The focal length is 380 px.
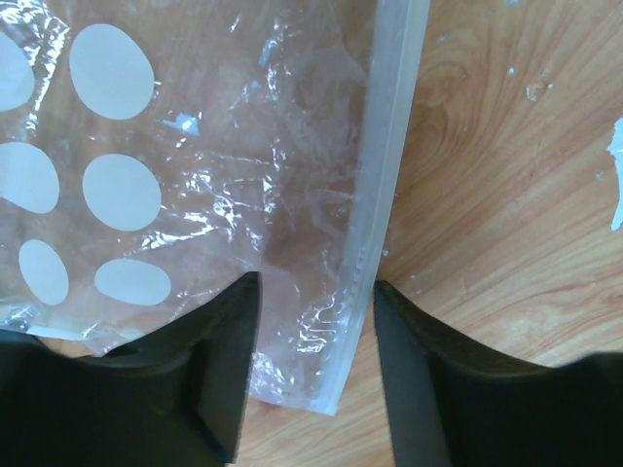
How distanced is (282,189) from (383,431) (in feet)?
0.507

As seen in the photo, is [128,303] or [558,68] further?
[128,303]

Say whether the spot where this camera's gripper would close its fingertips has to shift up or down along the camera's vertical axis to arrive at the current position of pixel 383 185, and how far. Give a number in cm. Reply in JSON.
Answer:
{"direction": "up", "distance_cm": 3.5}

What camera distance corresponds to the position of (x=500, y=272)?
0.130 metres

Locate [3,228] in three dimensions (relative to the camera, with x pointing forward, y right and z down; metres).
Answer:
(0.188, -0.157, -0.004)

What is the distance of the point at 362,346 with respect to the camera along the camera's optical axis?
174 millimetres

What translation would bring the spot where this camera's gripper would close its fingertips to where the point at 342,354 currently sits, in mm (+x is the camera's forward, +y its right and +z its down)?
(24, 12, 35)

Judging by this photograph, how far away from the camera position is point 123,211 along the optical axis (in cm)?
16.0

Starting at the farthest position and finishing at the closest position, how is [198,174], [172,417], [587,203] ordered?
[198,174], [587,203], [172,417]

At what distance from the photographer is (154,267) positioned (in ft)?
0.572

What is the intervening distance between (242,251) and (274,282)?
0.019 m

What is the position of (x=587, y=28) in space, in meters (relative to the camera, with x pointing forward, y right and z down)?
(0.086, 0.062, -0.048)

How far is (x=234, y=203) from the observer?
0.474 ft

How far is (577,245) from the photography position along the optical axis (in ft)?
0.381

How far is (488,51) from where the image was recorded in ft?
0.310

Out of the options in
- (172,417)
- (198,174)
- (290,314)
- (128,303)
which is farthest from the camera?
(128,303)

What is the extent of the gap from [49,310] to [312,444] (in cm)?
18.2

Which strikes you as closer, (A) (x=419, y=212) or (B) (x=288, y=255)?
(A) (x=419, y=212)

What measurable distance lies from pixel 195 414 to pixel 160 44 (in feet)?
0.356

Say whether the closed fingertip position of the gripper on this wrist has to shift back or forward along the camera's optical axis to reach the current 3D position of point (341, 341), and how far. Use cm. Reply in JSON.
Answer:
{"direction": "forward", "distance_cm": 1.9}

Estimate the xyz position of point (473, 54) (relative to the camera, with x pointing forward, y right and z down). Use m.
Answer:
(0.096, 0.040, -0.046)

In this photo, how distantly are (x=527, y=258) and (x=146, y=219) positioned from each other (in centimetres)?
14.6

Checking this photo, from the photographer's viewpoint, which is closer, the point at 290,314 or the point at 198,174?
the point at 198,174

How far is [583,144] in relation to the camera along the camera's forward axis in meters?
0.100

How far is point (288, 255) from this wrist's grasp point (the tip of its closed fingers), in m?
0.016

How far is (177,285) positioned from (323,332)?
0.071 meters

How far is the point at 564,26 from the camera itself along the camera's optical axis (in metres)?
0.087
